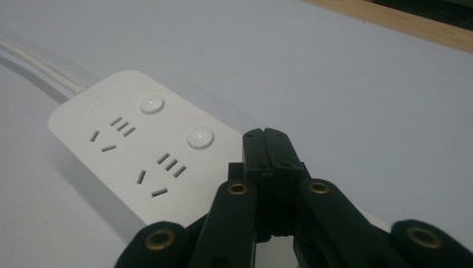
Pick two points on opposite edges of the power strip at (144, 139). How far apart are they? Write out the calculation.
True size: about 6.9 cm
Edge pixels: (111, 191), (174, 93)
Apparent size = sqrt((174 - 111)^2 + (191 - 93)^2) = 117 px
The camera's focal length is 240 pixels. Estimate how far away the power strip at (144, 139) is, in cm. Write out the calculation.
Distance = focal length * true size / apparent size = 240 * 6.9 / 117 = 14.2 cm
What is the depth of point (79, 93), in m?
0.170
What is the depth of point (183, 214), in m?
0.111
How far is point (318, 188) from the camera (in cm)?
7.2
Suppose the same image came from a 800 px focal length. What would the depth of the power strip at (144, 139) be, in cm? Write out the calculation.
Distance = focal length * true size / apparent size = 800 * 6.9 / 117 = 47.2 cm
